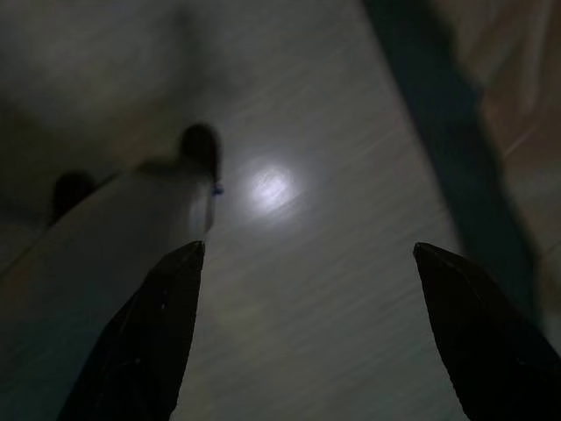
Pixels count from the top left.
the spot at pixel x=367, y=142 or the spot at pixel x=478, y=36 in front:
the spot at pixel x=478, y=36
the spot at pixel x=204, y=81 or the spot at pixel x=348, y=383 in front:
the spot at pixel x=204, y=81
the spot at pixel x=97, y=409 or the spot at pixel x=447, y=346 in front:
the spot at pixel x=97, y=409
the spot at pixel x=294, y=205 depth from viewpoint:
640 mm
